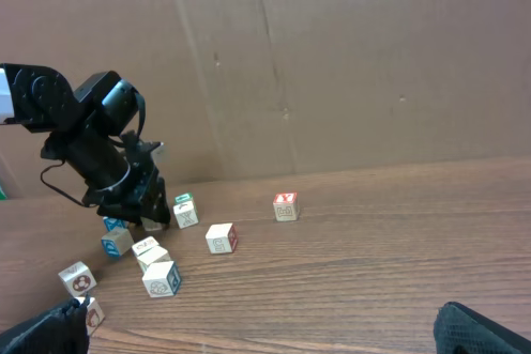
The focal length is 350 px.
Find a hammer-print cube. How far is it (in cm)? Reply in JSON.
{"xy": [286, 206], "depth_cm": 49.6}
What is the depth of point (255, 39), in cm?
56.3
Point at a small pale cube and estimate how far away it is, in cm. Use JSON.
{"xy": [162, 279], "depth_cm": 39.4}
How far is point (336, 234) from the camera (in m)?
0.45
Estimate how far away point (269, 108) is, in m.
0.61
